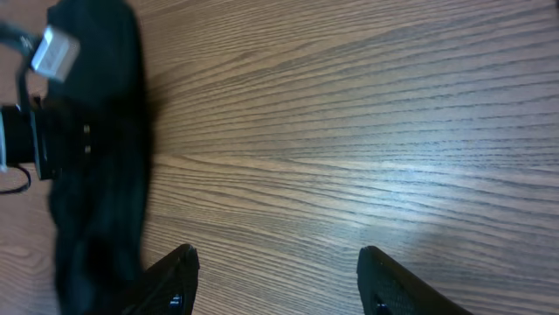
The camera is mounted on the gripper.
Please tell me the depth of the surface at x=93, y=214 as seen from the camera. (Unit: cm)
39 cm or so.
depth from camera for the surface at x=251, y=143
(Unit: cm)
The surface at x=251, y=143 sits about 29 cm away.
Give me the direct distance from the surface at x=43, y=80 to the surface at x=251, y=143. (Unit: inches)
18 in or so.
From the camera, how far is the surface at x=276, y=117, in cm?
It's roughly 29 cm from the lens.
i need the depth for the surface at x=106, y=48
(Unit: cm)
41 cm.
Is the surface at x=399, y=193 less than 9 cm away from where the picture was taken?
No.
